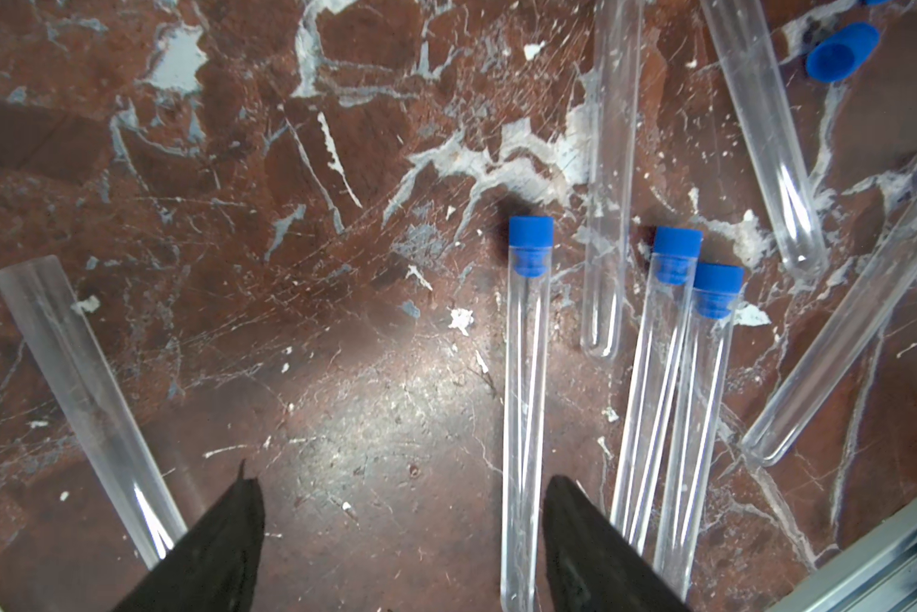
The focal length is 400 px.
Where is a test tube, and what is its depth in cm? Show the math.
Position in the image: (34, 286)
Opposite edges: (69, 422), (122, 395)
Size in pixels = √((122 - 69)² + (422 - 395)²) = 59 px
Actual size ≈ 1.9 cm
Distance from the camera = focal length × actual size / size in pixels = 400 × 1.9 / 59 = 12.9 cm
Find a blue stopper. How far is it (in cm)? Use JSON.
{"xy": [842, 52], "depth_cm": 15.6}
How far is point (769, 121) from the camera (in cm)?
16.0
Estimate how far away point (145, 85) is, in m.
0.12
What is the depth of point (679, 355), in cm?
17.5
